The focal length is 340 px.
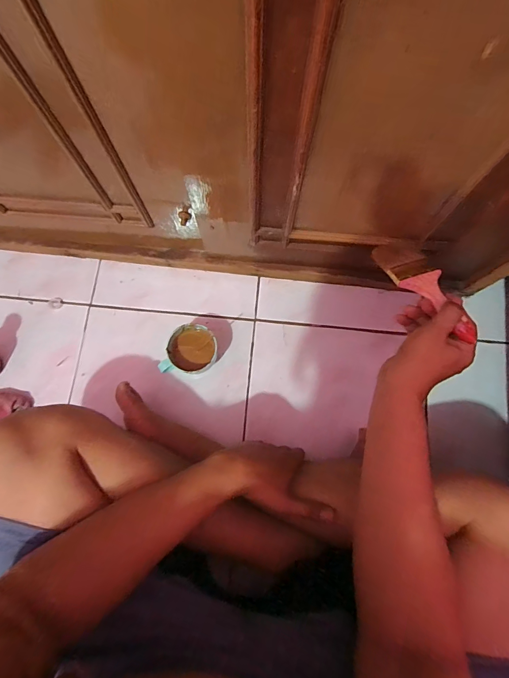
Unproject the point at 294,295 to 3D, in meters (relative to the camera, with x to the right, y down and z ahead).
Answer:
(0.074, -0.080, 0.632)

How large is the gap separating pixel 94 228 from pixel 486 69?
569mm

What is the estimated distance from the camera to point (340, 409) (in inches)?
22.27

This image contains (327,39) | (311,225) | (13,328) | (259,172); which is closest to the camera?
(327,39)

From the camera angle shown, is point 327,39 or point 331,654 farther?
point 331,654

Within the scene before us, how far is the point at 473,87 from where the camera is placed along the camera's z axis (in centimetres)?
27.1

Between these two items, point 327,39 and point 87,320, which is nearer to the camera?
point 327,39

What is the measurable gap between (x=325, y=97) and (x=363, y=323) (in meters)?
0.388

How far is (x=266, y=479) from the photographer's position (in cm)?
42.6

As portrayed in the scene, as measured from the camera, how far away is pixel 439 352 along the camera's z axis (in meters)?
0.363

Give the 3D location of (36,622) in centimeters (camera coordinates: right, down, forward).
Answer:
(-18.2, 23.7, 28.4)

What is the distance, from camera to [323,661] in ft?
1.257

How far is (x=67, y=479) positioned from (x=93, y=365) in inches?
10.12

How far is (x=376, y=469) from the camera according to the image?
14.43 inches

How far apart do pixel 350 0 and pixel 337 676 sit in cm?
60.8

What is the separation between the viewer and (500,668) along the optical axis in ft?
1.066

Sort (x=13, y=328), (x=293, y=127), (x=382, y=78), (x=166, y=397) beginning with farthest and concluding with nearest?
(x=13, y=328) → (x=166, y=397) → (x=293, y=127) → (x=382, y=78)

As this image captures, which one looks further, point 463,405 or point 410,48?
point 463,405

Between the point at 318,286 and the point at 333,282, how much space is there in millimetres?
30

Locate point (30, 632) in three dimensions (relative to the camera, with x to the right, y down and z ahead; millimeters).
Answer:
(-183, 241, 279)

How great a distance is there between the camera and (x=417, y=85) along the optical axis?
27.5 centimetres

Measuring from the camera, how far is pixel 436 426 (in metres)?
0.607

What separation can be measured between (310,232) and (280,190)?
8.8 centimetres
